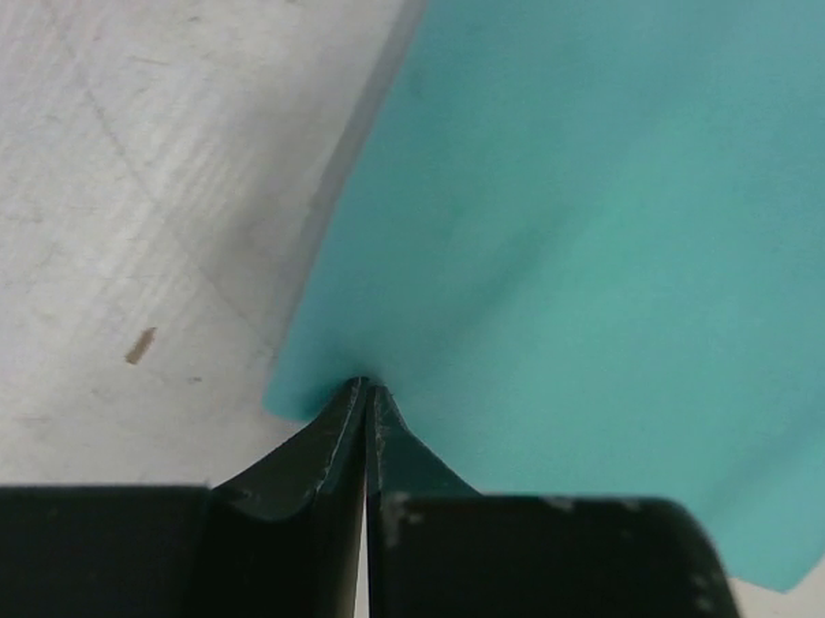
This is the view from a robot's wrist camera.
What left-right shift would put the TCP in line with the teal t-shirt at x=567, y=246? Answer in a sentence.
Relative to the jaws, the side-to-side position of the teal t-shirt at x=567, y=246 is 5.7 centimeters right.
Estimate the distance from the camera to the teal t-shirt at x=567, y=246. Answer in a sentence.
Along the camera's viewing axis, the teal t-shirt at x=567, y=246 is 15.4 centimeters out.
